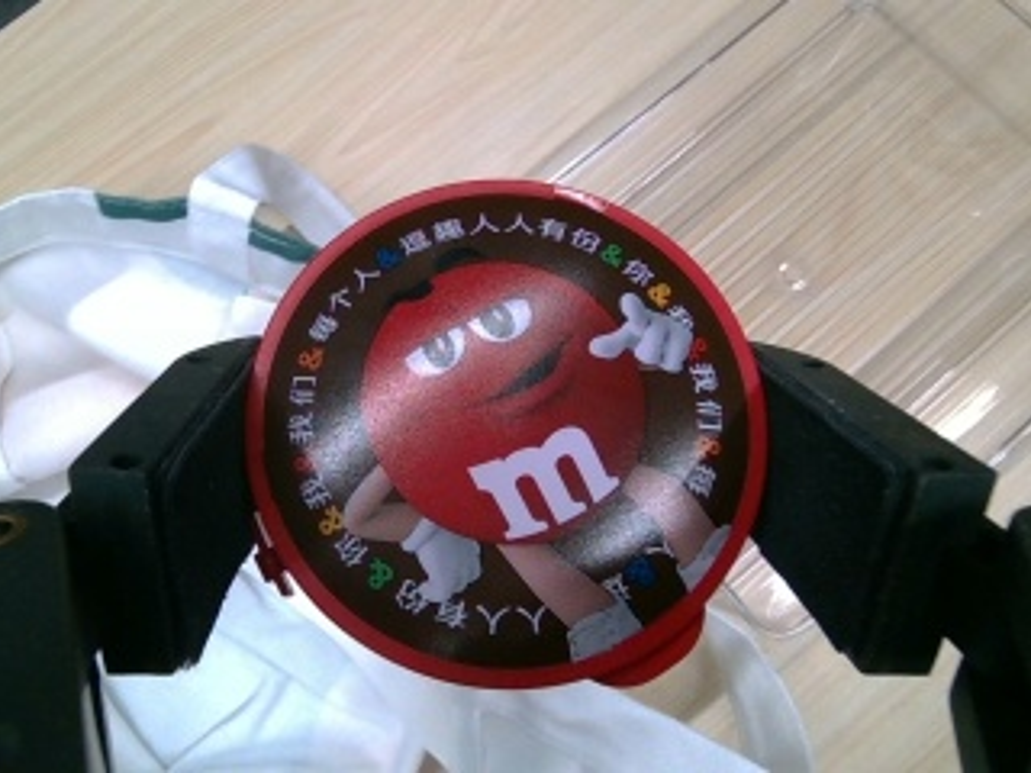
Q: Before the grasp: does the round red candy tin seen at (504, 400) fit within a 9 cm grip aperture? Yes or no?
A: Yes
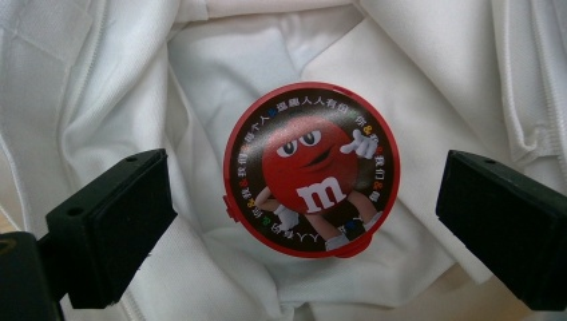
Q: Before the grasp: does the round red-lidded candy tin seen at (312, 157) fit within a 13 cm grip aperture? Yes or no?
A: Yes
